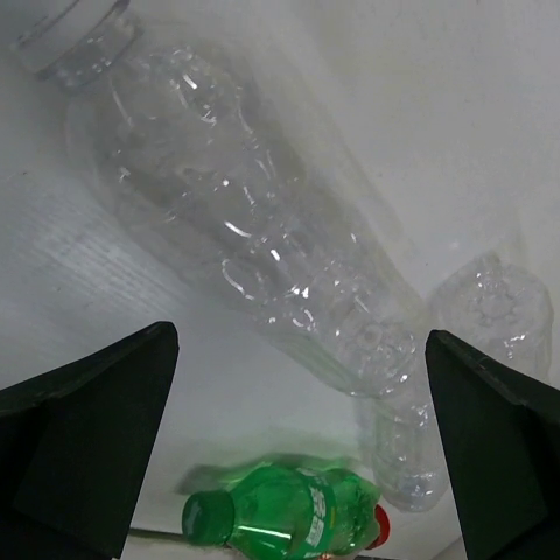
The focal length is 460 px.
Question: How distant is the green bottle at (285, 513) from the gripper fingertips, in m? Leave out the unit.
Answer: 0.197

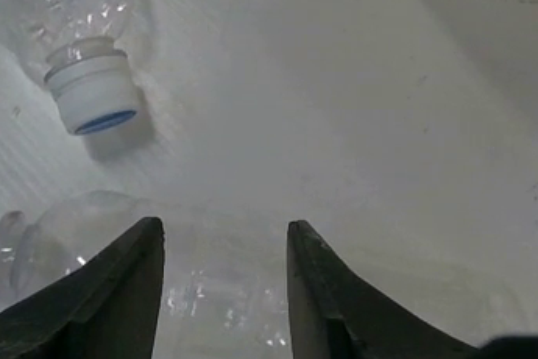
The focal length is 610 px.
Question: How distant is the white cap at (95, 95) from the gripper fingertips, in m? Leave out the unit.
Answer: 0.095

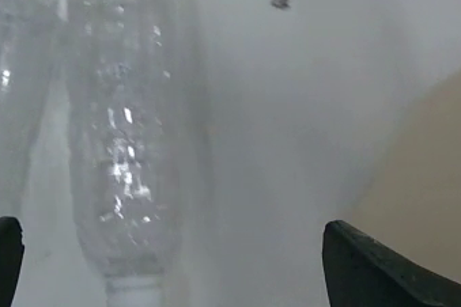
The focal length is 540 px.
Question: How distant is the white cap at (133, 296) from the gripper fingertips, in m? Leave out the unit.
Answer: 0.142

